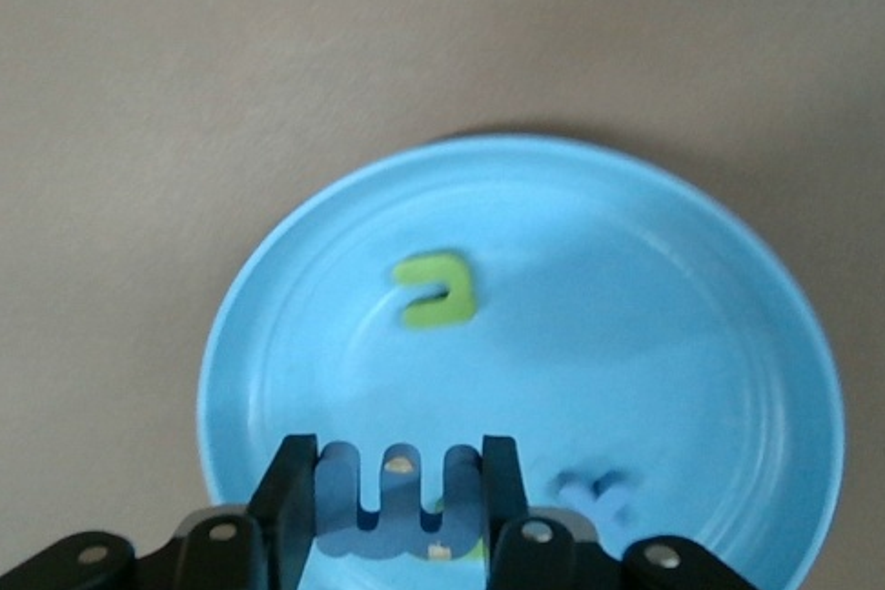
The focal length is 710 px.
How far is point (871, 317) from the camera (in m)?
0.22
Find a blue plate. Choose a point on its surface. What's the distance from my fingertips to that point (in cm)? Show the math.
Where the fingertips would meet: at (396, 500), depth: about 16.4 cm
Blue plate: at (643, 345), depth: about 23.0 cm
Forward = object depth - fingertip depth = 23.0 - 16.4 = 6.6 cm
Right of the fingertips: about 7.6 cm
Down from the fingertips: about -2.6 cm
Distance = sqrt(forward^2 + right^2 + down^2) = sqrt(6.6^2 + 7.6^2 + (-2.6)^2) = 10.4 cm
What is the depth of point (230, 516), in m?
0.12
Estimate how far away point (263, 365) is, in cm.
24.2
